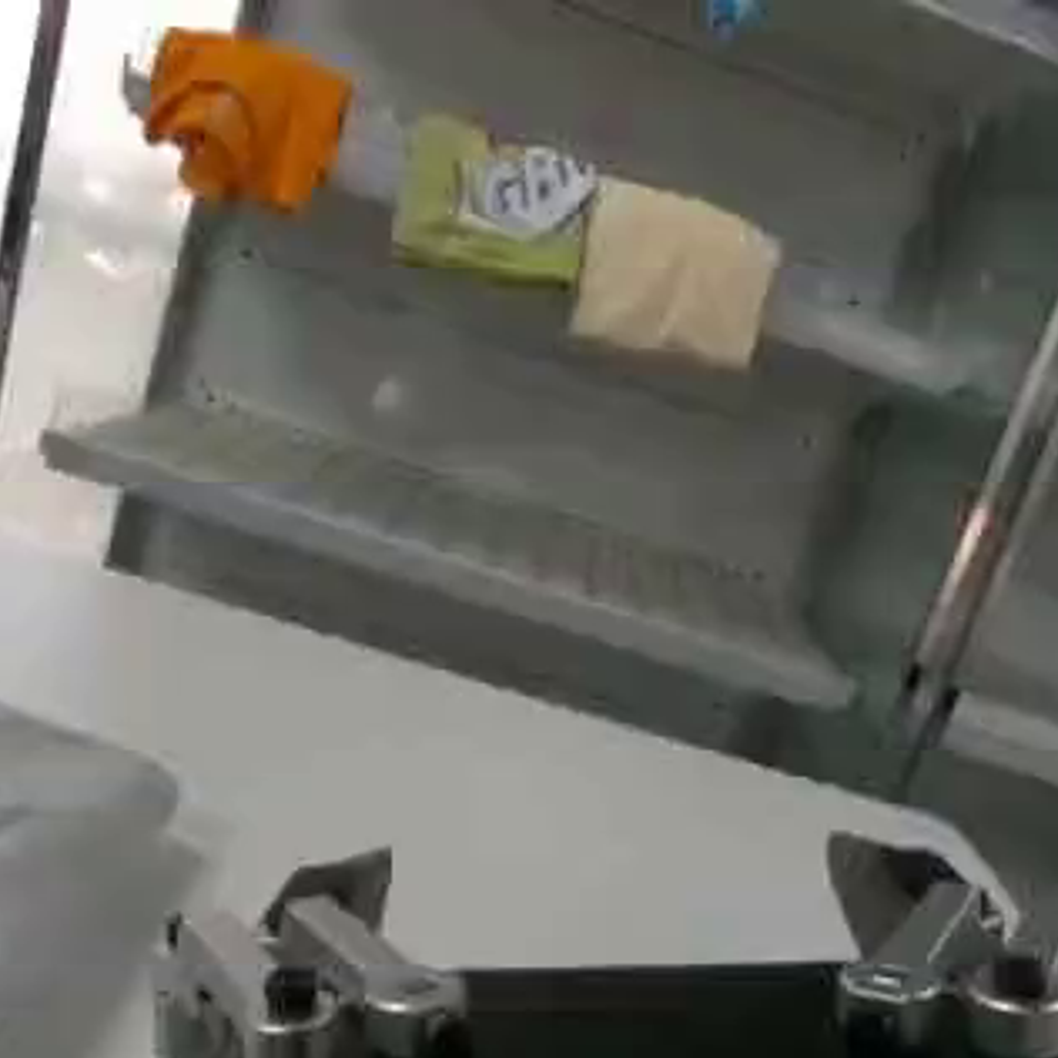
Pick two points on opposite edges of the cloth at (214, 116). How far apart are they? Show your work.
Actual size ≈ 18.6 cm
Edges: (147, 104), (338, 139)
Size in the image = √((338 - 147)² + (139 - 104)²) = 194 px
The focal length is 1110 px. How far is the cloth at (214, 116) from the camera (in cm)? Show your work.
Depth = focal length · actual size / size in the image = 1110 · 18.6 / 194 = 106.4 cm
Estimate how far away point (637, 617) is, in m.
1.210
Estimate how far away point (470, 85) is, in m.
1.434
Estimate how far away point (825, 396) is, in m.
1.505
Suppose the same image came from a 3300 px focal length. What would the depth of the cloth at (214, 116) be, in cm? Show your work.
Depth = focal length · actual size / size in the image = 3300 · 18.6 / 194 = 316.4 cm
